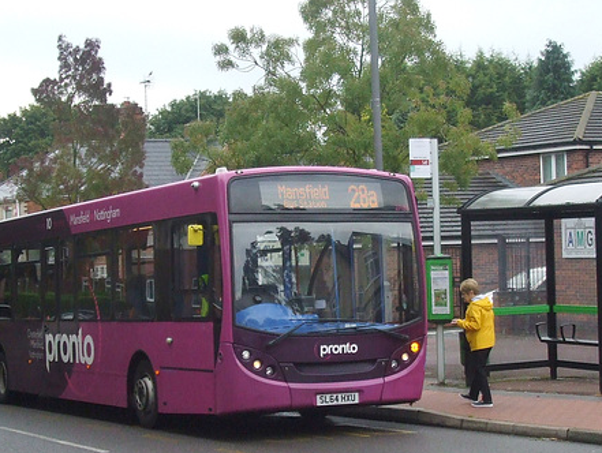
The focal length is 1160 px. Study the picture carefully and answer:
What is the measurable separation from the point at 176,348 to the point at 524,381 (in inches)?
248

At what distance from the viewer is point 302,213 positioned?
42.6ft

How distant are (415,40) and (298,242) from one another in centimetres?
1083

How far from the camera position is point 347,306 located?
42.3ft

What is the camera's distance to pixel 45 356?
17.7 m

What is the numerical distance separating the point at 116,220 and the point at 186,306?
2.46m

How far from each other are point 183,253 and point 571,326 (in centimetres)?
678

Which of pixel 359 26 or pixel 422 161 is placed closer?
pixel 422 161

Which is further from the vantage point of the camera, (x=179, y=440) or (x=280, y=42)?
(x=280, y=42)

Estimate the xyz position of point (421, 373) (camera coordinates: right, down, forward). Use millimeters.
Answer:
(1383, 1690, 13429)

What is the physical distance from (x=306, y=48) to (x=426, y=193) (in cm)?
423

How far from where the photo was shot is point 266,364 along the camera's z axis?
40.9 ft

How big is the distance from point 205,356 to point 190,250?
1255 millimetres

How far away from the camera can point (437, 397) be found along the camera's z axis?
1586 centimetres

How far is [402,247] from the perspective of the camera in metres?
13.5

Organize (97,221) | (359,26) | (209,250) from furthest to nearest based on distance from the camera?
(359,26)
(97,221)
(209,250)

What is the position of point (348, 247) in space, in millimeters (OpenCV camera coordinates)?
(537, 238, 13072)

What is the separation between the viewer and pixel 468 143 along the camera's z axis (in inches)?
915

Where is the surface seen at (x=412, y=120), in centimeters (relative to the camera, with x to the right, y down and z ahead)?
(217, -205, 2256)

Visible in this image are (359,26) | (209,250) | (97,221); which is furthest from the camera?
(359,26)

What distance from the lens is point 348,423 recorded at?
1470cm

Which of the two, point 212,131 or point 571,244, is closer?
point 571,244

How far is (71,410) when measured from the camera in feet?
61.3
